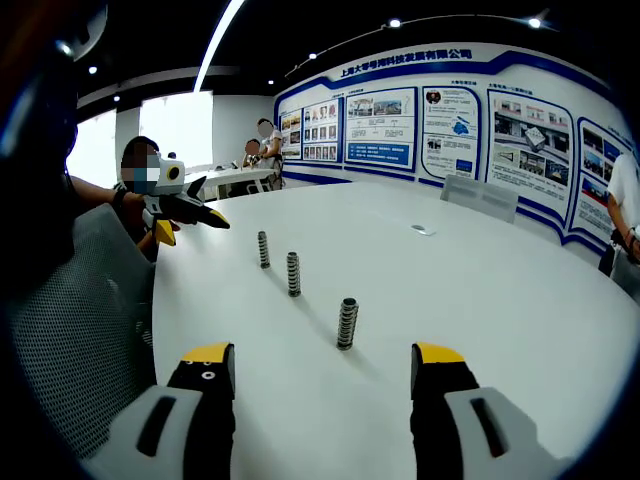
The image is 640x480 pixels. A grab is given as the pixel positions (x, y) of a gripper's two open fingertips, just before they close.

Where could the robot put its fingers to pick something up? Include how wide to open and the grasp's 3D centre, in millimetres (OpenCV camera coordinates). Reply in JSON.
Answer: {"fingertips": [[325, 319], [369, 333]], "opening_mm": 44, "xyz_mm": [21, 74, 184]}

